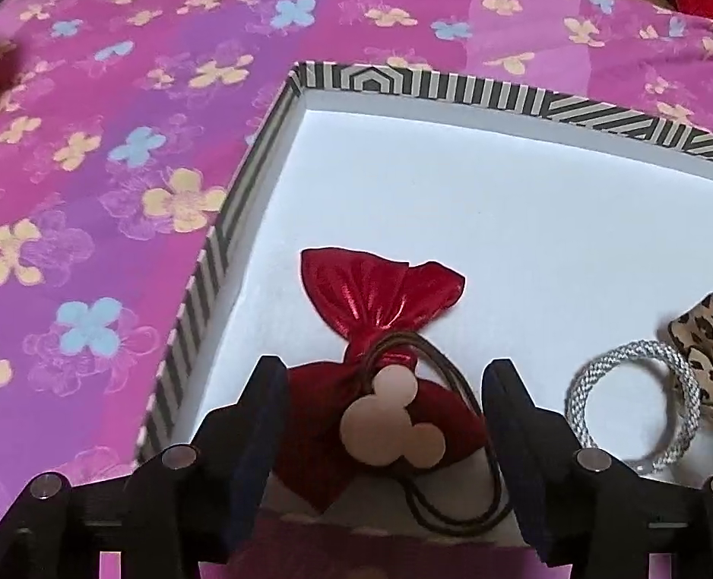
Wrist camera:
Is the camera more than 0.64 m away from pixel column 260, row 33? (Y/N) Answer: N
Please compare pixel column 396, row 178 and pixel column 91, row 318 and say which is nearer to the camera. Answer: pixel column 91, row 318
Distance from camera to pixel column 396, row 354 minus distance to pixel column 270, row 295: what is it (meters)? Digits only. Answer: -0.041
